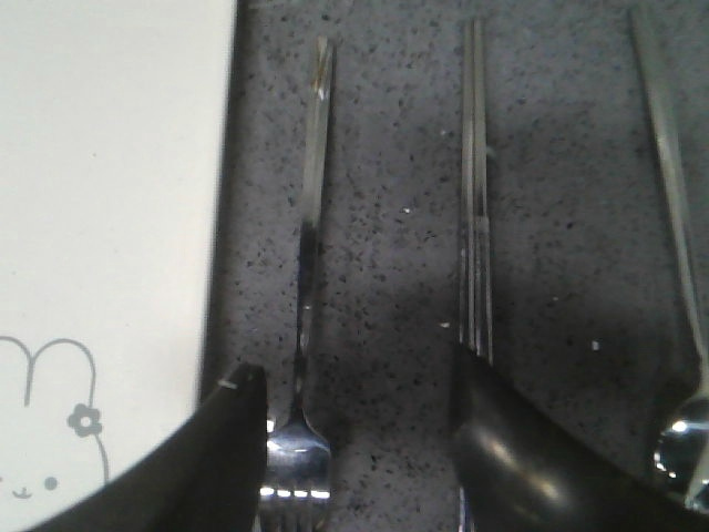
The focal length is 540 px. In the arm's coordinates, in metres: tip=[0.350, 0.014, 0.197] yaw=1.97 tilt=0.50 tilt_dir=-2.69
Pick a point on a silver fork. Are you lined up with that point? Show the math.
Silver fork: at (296, 481)
Where the gripper would land: (370, 375)
Error right in the picture ~ -0.026 m
Error up in the picture ~ -0.035 m
Picture right, in the arm's axes = (cos(yaw), sin(yaw)) = (cos(1.97), sin(1.97)) = (-0.389, 0.921)
Picture up, in the arm's axes = (-sin(yaw), cos(yaw)) = (-0.921, -0.389)
Move = error right * picture right + error up * picture up = -0.026 * (-0.389, 0.921) + (-0.035) * (-0.921, -0.389) = (0.042, -0.010) m
Target = tip + move = (0.350, 0.014) + (0.042, -0.010) = (0.392, 0.004) m
Length of the move = sqrt(0.042**2 + (-0.010)**2) = 0.043 m
Lined up (within 0.02 m)? 0.043 >= 0.02, so no
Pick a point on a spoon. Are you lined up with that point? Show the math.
Spoon: at (680, 457)
Where the gripper would land: (370, 375)
Error right in the picture ~ 0.106 m
Error up in the picture ~ -0.029 m
Picture right, in the arm's axes = (cos(yaw), sin(yaw)) = (cos(1.97), sin(1.97)) = (-0.389, 0.921)
Picture up, in the arm's axes = (-sin(yaw), cos(yaw)) = (-0.921, -0.389)
Move = error right * picture right + error up * picture up = 0.106 * (-0.389, 0.921) + (-0.029) * (-0.921, -0.389) = (-0.015, 0.109) m
Target = tip + move = (0.350, 0.014) + (-0.015, 0.109) = (0.335, 0.123) m
Length of the move = sqrt((-0.015)**2 + 0.109**2) = 0.110 m
Lined up (within 0.02 m)? 0.110 >= 0.02, so no
